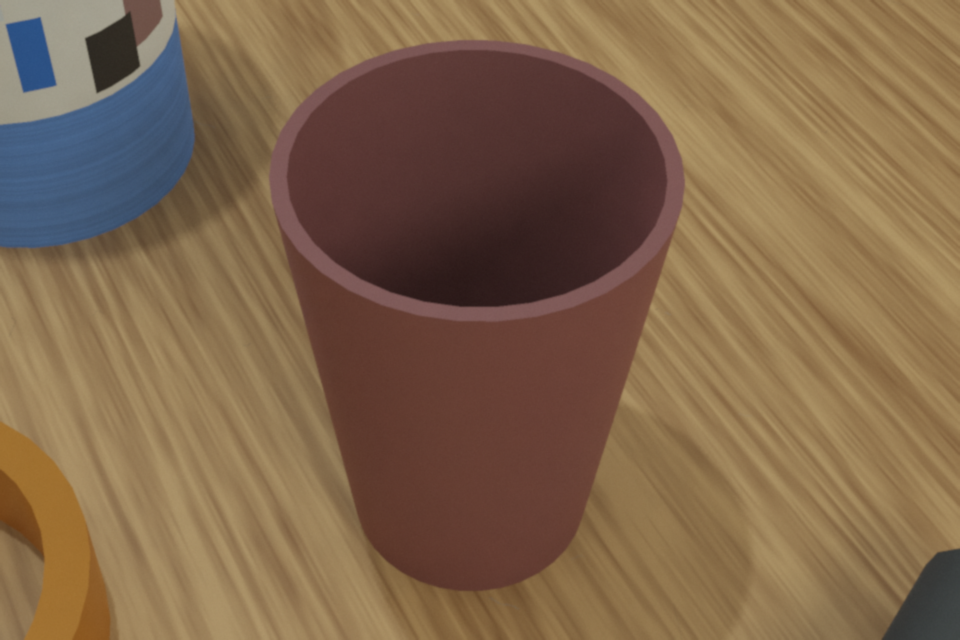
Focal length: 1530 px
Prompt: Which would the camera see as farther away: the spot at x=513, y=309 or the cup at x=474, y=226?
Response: The cup at x=474, y=226 is the farther one.

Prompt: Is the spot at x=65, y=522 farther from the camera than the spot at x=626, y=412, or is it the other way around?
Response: the spot at x=626, y=412

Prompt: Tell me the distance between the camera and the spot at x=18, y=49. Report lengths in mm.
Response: Close to 336 mm.

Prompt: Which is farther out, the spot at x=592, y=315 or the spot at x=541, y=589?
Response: The spot at x=541, y=589 sits farther back.

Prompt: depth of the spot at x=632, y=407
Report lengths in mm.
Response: Close to 349 mm.

